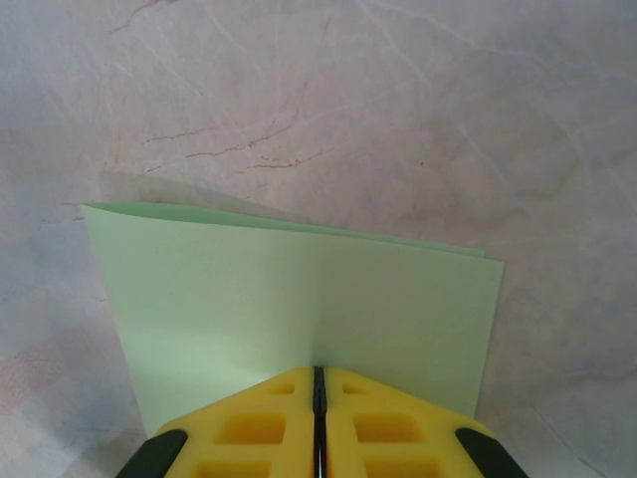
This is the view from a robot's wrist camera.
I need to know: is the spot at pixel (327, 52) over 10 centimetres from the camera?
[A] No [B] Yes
[A] No
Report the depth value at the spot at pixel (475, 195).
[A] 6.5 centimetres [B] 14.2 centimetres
[A] 6.5 centimetres
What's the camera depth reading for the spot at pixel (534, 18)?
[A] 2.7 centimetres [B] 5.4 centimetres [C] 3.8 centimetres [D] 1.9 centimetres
[B] 5.4 centimetres
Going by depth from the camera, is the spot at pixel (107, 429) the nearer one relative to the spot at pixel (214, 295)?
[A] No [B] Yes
[A] No
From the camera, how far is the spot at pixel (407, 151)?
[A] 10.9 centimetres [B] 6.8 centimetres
[B] 6.8 centimetres
